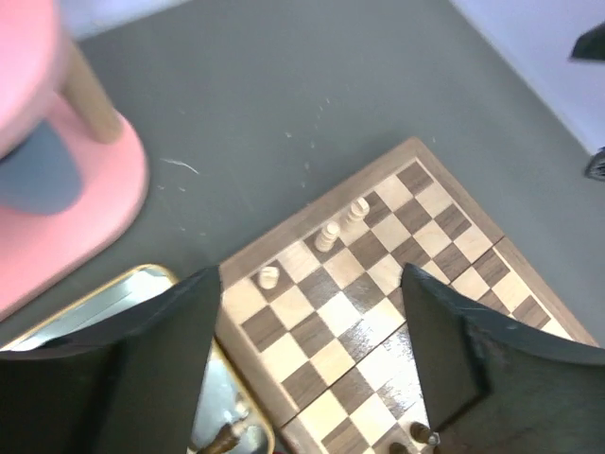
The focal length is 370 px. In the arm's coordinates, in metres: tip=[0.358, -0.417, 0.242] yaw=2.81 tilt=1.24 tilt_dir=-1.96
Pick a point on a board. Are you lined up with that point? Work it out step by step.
Board: at (318, 342)
Where the gripper would land if lowered vertically: (280, 326)
Offset right in the picture ≈ 0.033 m
Offset up in the picture ≈ -0.014 m
Picture right, in the arm's axes = (cos(yaw), sin(yaw)) = (cos(2.81), sin(2.81)) = (-0.946, 0.326)
Picture up, in the arm's axes = (-sin(yaw), cos(yaw)) = (-0.326, -0.946)
Move = offset right · picture right + offset up · picture up = 0.033 · (-0.946, 0.326) + (-0.014) · (-0.326, -0.946) = (-0.027, 0.024) m
New position = tip + move = (0.358, -0.417) + (-0.027, 0.024) = (0.331, -0.393) m
Length of the move = √((-0.027)² + 0.024²) = 0.036 m
Lined up (within 0.02 m)? 0.036 ≥ 0.02, so no
